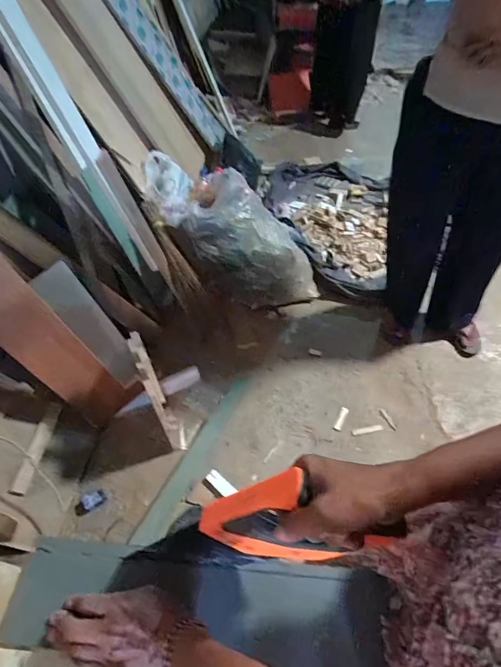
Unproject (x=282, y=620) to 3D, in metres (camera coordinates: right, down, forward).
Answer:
(0.034, 0.301, 0.395)

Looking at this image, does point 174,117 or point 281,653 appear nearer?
point 281,653

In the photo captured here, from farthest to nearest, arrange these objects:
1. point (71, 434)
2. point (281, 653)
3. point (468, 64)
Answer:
point (71, 434) → point (468, 64) → point (281, 653)

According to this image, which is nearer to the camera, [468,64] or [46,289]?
[468,64]

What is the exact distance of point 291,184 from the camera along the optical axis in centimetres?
238.3

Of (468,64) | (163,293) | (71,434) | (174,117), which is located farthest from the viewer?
(174,117)

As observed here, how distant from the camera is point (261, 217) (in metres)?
1.554

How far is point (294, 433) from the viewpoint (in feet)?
4.322

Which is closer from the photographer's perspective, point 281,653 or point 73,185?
point 281,653

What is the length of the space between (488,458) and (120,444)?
1.308 m

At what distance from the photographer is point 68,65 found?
1.478 m

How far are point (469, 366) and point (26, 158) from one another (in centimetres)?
181.2

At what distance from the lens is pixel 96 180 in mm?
1212

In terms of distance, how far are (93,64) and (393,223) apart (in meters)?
1.332

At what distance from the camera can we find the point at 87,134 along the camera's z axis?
3.752 ft

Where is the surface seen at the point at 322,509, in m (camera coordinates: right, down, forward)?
(0.054, 0.132, 0.283)

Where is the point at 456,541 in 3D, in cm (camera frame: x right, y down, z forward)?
(15.2, 15.4, 27.9)

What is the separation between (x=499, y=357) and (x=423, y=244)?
1.758ft

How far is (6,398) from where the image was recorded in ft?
3.987

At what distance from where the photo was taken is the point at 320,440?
1.303m

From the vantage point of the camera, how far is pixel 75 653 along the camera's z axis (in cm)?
35.6

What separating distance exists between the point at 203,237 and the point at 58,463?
957 mm

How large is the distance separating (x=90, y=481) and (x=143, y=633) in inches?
39.87
